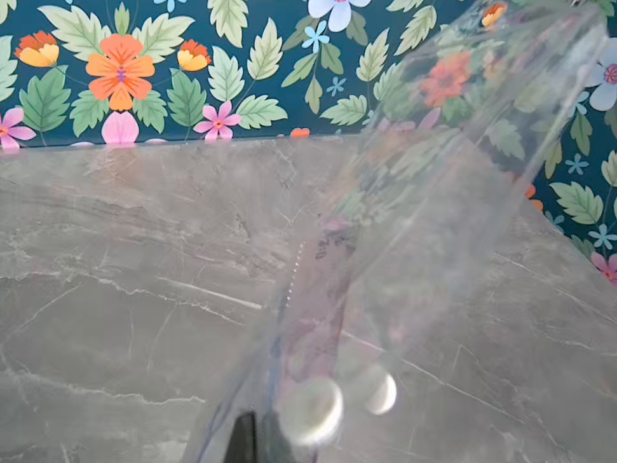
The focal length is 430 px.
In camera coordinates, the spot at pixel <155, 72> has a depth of 452 millimetres.
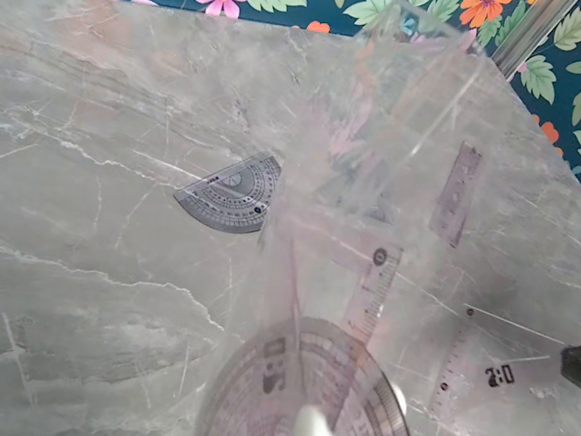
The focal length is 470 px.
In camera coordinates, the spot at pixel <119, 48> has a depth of 410 millimetres.
